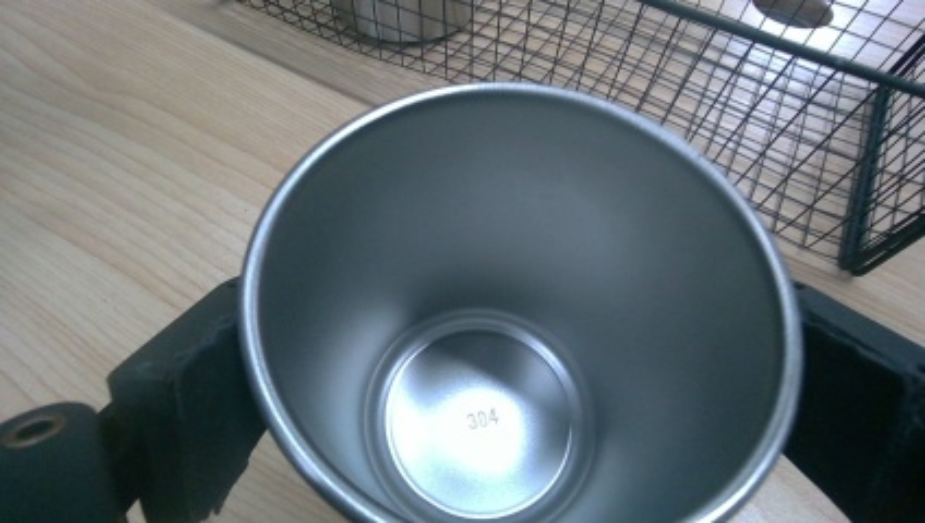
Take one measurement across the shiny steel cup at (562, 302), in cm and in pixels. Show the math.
True size ≈ 7.9 cm
Endpoints: (241, 302), (795, 302)
Size in pixels = 795 - 241 = 554 px
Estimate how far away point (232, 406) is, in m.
0.07
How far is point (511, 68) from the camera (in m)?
0.26
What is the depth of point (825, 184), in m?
0.22
